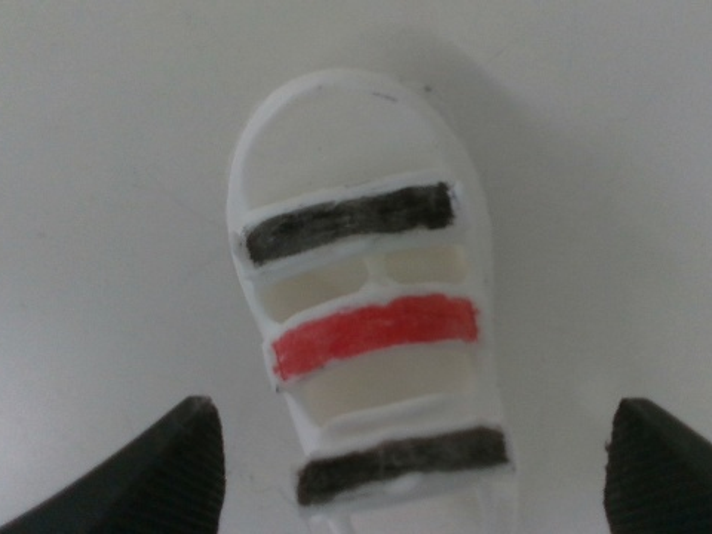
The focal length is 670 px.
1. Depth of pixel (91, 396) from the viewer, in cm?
I'd estimate 17.0 centimetres.
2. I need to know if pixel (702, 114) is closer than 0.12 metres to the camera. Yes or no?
No
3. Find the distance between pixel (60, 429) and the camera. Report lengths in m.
It's about 0.172 metres away.
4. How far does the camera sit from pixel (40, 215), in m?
Pixel (40, 215) sits about 0.159 metres away.
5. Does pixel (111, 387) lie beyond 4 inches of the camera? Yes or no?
Yes
